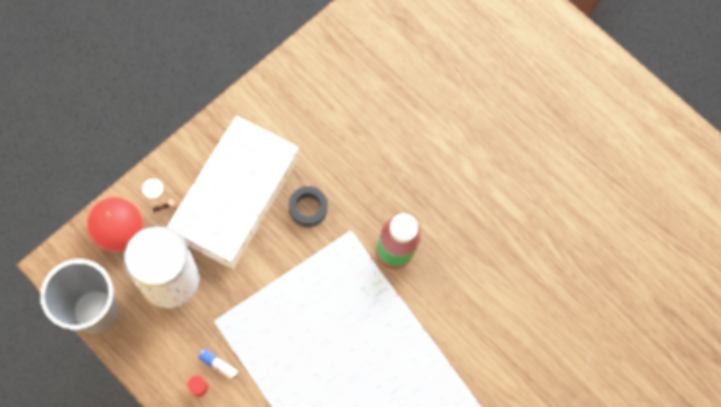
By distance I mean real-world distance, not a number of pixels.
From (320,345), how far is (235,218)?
19.2 cm

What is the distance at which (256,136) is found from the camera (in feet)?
3.51

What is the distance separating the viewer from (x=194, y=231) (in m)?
1.02

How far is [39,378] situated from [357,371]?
114.1 cm

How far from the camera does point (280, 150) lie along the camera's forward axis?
3.492 ft

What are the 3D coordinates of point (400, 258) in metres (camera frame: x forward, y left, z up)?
(1.017, -0.047, -0.068)

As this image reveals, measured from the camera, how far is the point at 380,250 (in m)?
1.03

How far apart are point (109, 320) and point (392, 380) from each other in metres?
0.35

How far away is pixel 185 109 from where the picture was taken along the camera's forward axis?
6.950 ft

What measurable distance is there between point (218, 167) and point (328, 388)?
312mm

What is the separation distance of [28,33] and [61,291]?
4.621 feet

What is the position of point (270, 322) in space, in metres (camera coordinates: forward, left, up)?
(1.025, 0.114, -0.150)

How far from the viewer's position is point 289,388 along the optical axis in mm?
998

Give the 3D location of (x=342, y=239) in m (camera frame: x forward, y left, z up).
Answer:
(1.071, 0.025, -0.047)

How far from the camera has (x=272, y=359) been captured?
3.310 feet

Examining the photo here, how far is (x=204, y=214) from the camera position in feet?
3.37

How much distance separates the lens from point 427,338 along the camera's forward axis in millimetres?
1034
